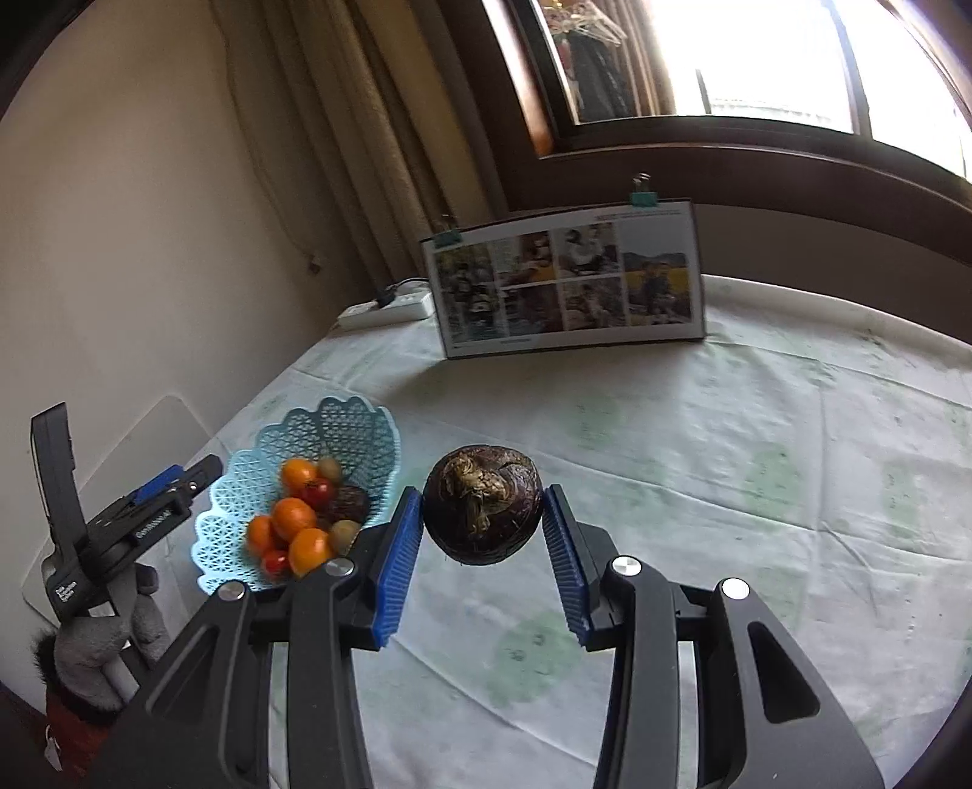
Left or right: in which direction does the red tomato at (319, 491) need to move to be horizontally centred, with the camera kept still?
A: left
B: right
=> B
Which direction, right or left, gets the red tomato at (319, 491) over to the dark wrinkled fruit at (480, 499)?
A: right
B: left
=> A
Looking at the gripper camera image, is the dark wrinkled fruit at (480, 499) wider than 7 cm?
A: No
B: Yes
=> A
